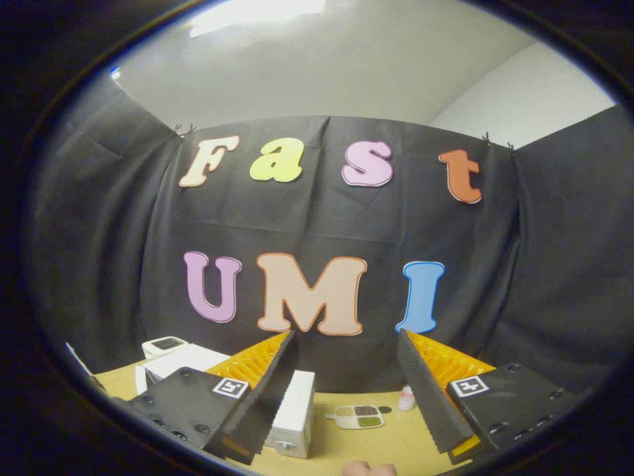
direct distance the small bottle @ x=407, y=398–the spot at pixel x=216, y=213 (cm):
106.6
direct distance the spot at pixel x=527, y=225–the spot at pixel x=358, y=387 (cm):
104.9
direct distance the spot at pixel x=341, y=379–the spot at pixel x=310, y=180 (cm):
89.4
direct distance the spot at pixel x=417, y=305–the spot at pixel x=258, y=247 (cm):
62.6
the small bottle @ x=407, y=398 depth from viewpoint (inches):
18.6
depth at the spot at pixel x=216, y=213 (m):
0.791
